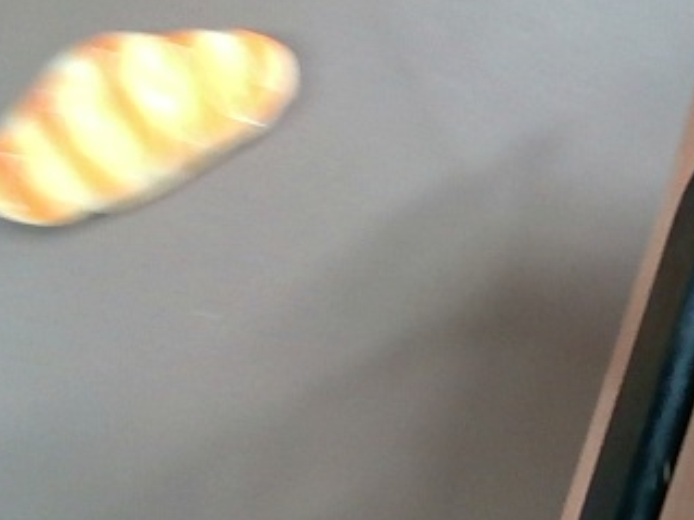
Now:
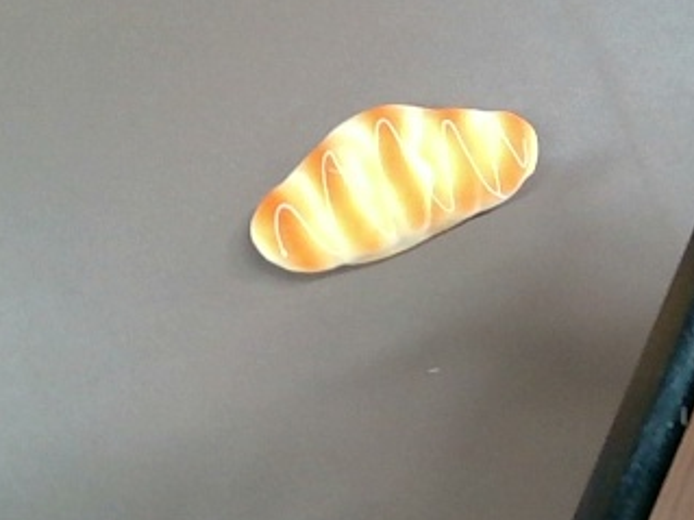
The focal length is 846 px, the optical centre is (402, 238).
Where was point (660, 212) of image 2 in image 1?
[431, 129]
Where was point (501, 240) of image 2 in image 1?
[261, 173]
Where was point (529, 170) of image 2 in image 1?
[290, 94]
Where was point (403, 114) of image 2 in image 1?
[128, 43]
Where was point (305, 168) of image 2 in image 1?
[23, 111]
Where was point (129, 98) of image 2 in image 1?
out of view
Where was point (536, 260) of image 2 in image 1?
[301, 191]
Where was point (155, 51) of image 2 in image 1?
out of view
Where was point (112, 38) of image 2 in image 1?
out of view
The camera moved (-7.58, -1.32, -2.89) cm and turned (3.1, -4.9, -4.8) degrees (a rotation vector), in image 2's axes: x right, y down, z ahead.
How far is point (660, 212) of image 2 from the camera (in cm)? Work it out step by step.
Match in image 1: (431, 129)
Lens distortion: small
Without the rotation = (431, 129) rotated by (-3.1, 4.9, 4.8) degrees = (511, 180)
Parallax in x = 511 - 660 = -149 px
Pixels from centre = 511 - 402 = 109 px
Depth = (focal length · move right - pixels from centre · move ahead) / parallax = (846 · (-7.58) - 109 · (-2.89)) / (-149) = (-6412.68 - (-315.01)) / (-149) = -6097.67 / (-149) = 40.9 cm
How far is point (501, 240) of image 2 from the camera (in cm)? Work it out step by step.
Match in image 1: (261, 173)
Lens distortion: small
Without the rotation = (261, 173) rotated by (-3.1, 4.9, 4.8) degrees = (339, 211)
Parallax in x = 339 - 501 = -162 px
Pixels from centre = 339 - 402 = -63 px
Depth = (focal length · move right - pixels from centre · move ahead) / parallax = (846 · (-7.58) - (-63) · (-2.89)) / (-162) = (-6412.68 - 182.07) / (-162) = -6594.75 / (-162) = 40.7 cm
